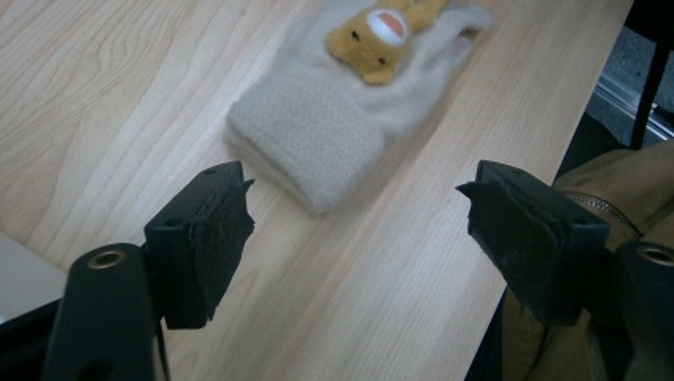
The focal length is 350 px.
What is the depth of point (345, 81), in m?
0.18
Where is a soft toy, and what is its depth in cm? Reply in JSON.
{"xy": [367, 43], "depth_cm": 17.2}
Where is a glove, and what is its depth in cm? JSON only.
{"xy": [315, 123], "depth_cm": 17.2}
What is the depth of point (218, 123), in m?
0.21
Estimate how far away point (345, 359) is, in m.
0.18
